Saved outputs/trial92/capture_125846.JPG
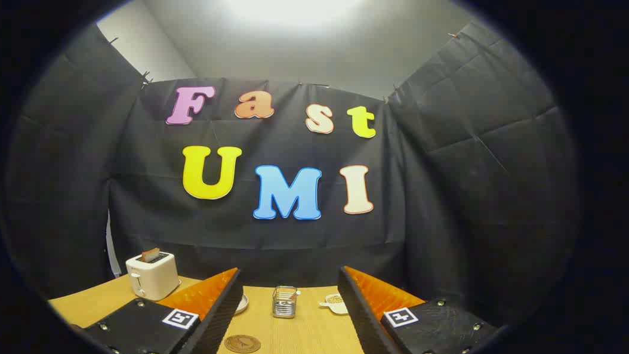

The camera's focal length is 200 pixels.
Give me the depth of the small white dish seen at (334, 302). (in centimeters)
53.3 cm
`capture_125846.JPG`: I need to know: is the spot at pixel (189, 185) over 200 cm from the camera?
No
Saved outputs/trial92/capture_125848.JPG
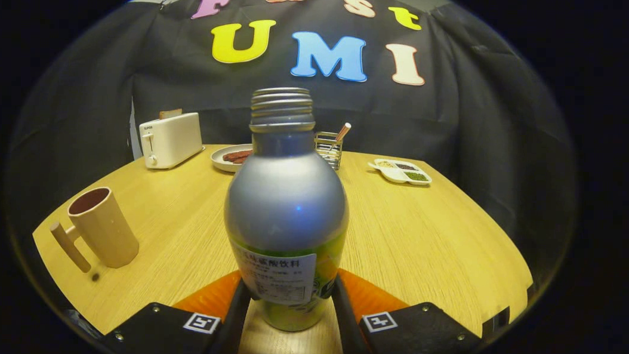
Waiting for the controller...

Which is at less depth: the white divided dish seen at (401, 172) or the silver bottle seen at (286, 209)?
The silver bottle
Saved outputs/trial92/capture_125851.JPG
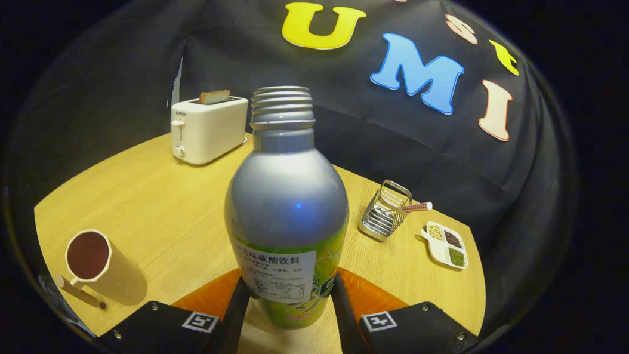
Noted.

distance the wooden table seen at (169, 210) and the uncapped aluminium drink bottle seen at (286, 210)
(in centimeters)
35.0 cm
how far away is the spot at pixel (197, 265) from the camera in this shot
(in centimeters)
21.8 cm
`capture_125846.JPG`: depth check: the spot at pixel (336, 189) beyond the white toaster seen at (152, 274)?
Yes
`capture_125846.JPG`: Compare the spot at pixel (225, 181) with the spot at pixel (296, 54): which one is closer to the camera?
The spot at pixel (225, 181)
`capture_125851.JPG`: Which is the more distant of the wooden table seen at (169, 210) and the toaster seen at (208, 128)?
The toaster
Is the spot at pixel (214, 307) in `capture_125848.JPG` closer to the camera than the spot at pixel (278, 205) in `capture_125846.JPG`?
Yes
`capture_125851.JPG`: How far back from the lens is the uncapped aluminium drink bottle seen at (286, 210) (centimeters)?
7.5 cm
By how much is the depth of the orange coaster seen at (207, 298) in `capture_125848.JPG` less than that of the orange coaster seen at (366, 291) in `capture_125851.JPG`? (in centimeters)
2.1 cm
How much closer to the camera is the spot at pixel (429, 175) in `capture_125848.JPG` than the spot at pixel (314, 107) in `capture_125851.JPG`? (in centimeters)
14.3 cm
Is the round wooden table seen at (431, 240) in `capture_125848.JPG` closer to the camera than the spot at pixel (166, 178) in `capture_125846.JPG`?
Yes
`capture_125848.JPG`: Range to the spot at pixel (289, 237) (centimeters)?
7.5 cm
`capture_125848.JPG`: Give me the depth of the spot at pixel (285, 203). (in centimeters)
7.5 cm
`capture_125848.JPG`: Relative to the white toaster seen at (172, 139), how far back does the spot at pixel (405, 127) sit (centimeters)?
29.9 cm
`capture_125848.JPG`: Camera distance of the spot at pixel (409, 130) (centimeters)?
75.4 cm
